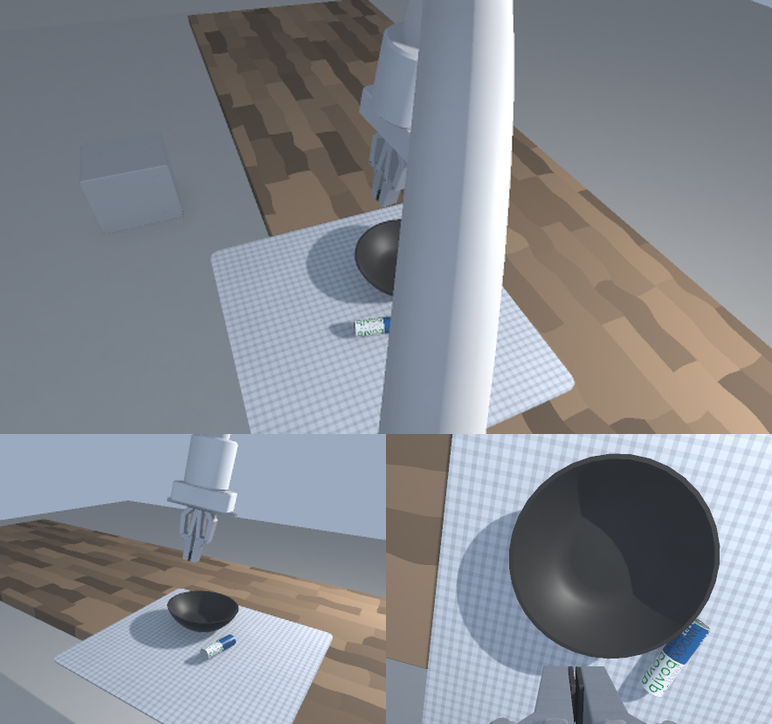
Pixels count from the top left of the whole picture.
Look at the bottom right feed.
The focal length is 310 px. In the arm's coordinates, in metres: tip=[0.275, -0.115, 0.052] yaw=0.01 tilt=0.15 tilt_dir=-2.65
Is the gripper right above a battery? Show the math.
Battery: pixel (673, 658)
Where the gripper would land: (585, 594)
Offset right in the image ≈ 0.074 m
Offset up in the image ≈ -0.045 m
Image right, in the arm's axes = (cos(yaw), sin(yaw)) = (cos(0.01), sin(0.01)) = (1.000, 0.010)
Image up, in the arm's axes = (-sin(yaw), cos(yaw)) = (-0.010, 1.000)
Move = offset right × image right + offset up × image up = 0.074 × (1.000, 0.010) + (-0.045) × (-0.010, 1.000) = (0.074, -0.044) m
Target = tip + move = (0.275, -0.115) + (0.074, -0.044) = (0.349, -0.159) m
Distance to move = √(0.074² + (-0.044)²) = 0.086 m
Lined up (within 0.02 m)? 0.086 ≥ 0.02, so no
